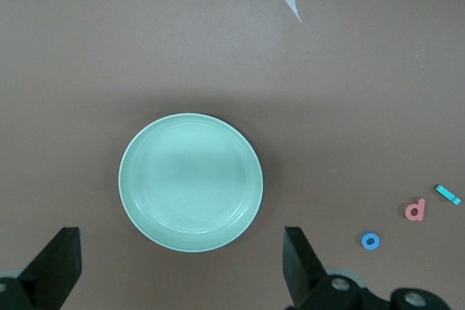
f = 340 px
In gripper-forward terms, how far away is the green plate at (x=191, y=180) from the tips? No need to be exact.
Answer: 32 cm
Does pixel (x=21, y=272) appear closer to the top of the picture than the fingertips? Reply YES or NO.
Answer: NO
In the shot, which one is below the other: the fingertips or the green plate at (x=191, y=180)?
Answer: the fingertips
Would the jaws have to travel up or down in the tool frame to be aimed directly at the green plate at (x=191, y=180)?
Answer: down
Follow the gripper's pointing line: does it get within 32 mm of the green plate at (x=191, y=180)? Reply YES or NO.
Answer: NO
